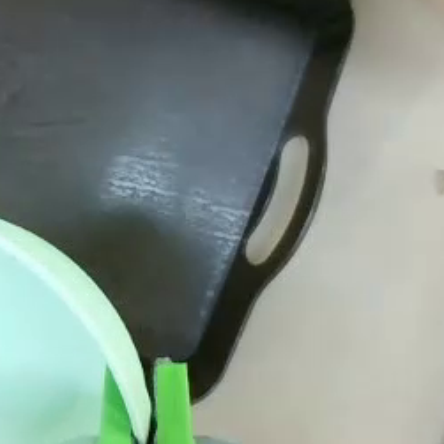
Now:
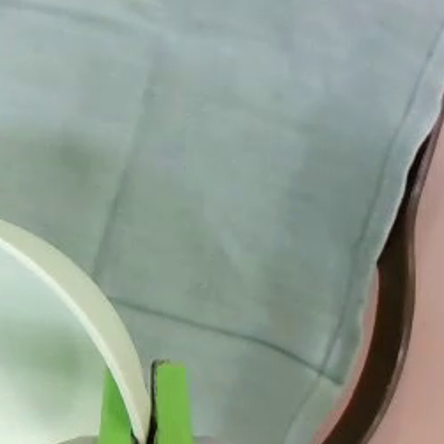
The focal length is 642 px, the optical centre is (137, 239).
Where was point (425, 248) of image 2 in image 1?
[337, 149]
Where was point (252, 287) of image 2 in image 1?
[238, 156]
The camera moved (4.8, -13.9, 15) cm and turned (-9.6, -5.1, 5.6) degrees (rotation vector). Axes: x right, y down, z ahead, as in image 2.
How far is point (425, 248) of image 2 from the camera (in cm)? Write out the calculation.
In image 1: (337, 149)
Lens distortion: too large to triangulate
Depth ≈ 21.8 cm
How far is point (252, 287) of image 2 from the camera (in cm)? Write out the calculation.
In image 1: (238, 156)
Lens distortion: small
Without the rotation = (238, 156) rotated by (9.6, 5.1, -5.6) degrees = (288, 28)
Parallax in y = 28 − 287 = -259 px
Pixels from centre = 28 − 239 = -211 px
Depth = (focal length × move down − pixels from centre × move ahead) ÷ parallax = (642 × (-13.9) − (-211) × 15) ÷ (-259) = (-8923.8 − (-3165)) ÷ (-259) = -5758.8 ÷ (-259) = 22.2 cm
